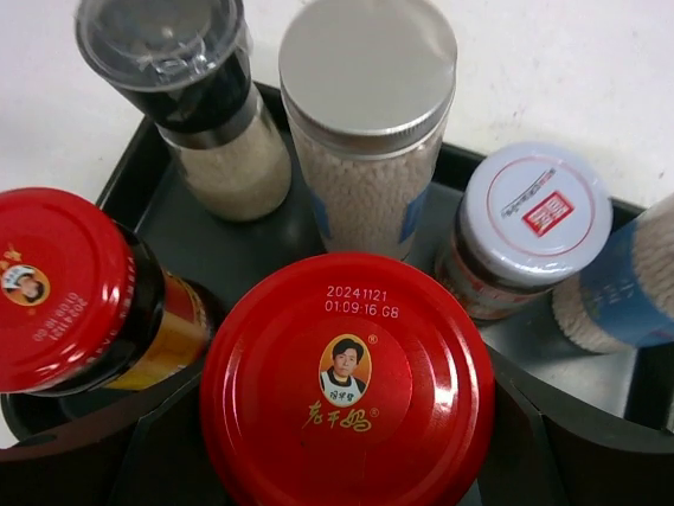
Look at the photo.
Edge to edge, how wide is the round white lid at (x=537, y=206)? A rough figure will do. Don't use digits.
Six centimetres.
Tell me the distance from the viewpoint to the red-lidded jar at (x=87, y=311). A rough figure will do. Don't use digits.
Fourteen centimetres.
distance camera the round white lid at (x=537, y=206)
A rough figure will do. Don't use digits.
Nineteen centimetres.
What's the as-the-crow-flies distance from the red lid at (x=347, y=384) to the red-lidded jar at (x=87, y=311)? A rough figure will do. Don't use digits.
Nine centimetres.
